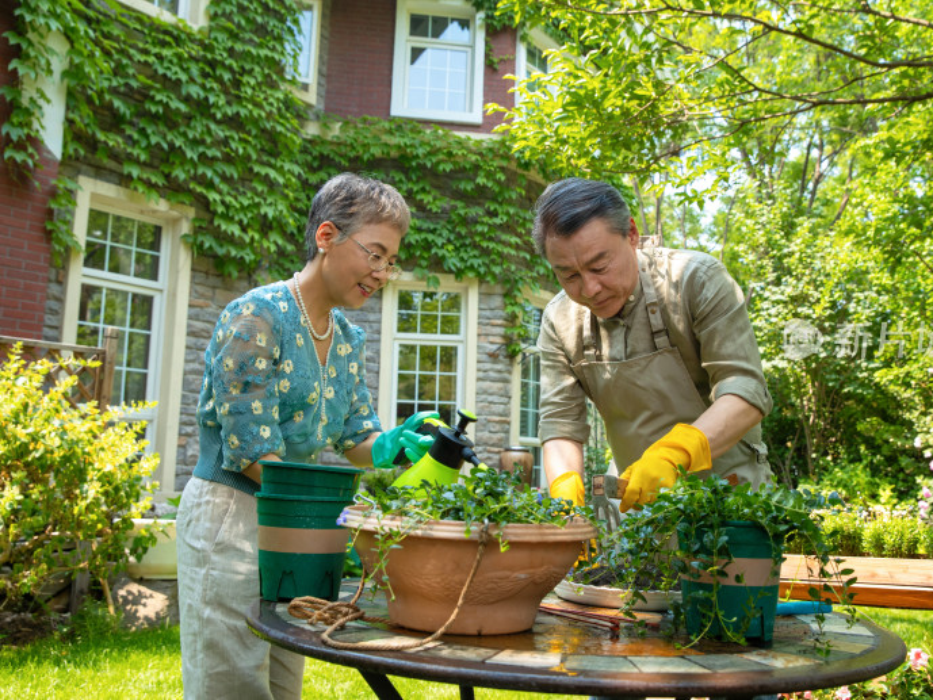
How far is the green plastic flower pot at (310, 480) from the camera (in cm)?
136.0
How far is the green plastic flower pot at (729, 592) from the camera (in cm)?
119.6
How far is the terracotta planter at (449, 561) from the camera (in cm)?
117.5
